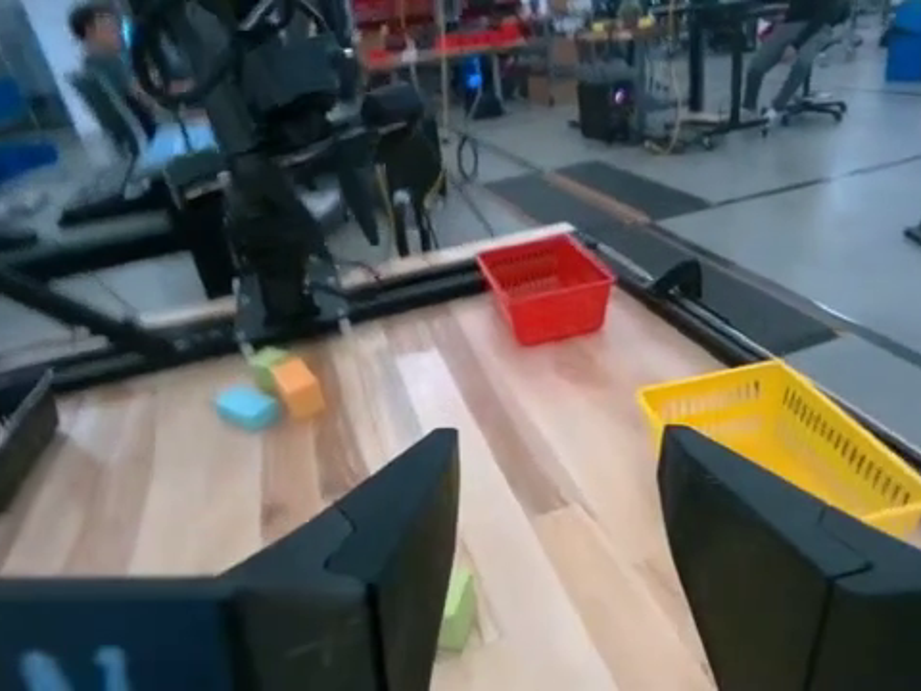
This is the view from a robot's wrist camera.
Input: On the wrist camera, does the arm need to shift up or down to be pointed dead at the green block located at (457, 636)?
Output: down
Input: What lateral correction lines the TCP up with the green block located at (457, 636)?
Output: 4 cm left
Input: Ignoring left-right and up-down, how far ahead of the fingers along the gripper's axis is the green block located at (457, 636)?
Output: 16 cm
